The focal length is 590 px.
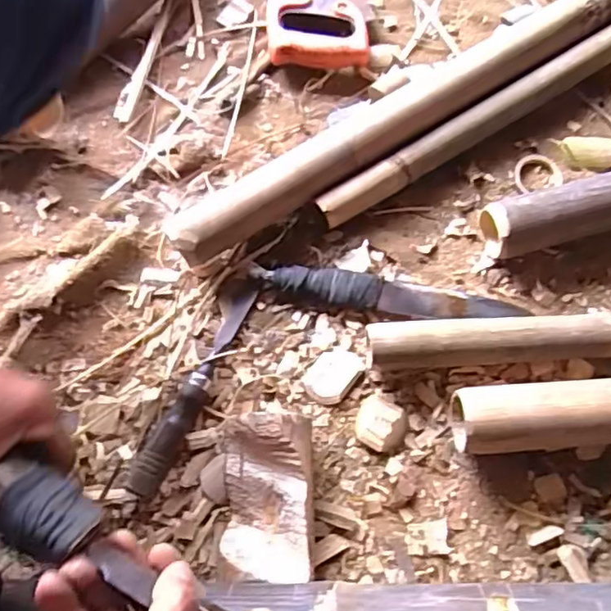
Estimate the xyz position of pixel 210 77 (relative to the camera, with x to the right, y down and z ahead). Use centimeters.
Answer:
(-10.7, -26.2, 68.1)

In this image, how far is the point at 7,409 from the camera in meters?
0.36

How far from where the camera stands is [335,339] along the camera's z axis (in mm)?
563

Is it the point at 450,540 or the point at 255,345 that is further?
the point at 255,345

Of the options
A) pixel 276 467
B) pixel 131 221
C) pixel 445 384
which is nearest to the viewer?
pixel 276 467

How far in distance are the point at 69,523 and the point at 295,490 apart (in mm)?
181

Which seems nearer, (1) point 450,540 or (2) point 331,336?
(1) point 450,540

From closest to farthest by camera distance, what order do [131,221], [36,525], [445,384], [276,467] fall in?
[36,525] → [276,467] → [445,384] → [131,221]

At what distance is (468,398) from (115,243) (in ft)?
1.19

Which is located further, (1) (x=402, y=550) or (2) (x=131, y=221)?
(2) (x=131, y=221)

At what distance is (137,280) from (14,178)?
17.4 centimetres

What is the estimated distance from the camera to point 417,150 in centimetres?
59.4

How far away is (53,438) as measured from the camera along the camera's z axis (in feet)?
1.25

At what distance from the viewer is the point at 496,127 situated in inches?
24.25

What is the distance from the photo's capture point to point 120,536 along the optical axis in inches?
14.98

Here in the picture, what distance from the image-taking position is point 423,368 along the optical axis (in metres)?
0.53

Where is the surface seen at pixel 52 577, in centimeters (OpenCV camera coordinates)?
(-13.4, 14.6, 33.8)

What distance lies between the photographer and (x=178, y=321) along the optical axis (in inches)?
22.78

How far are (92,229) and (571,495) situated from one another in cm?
51.9

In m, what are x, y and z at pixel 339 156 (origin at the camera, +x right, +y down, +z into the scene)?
(0.035, -0.148, 0.578)

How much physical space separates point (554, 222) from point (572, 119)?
0.571ft

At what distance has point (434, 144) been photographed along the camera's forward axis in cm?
59.8

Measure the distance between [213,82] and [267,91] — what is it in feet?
0.20
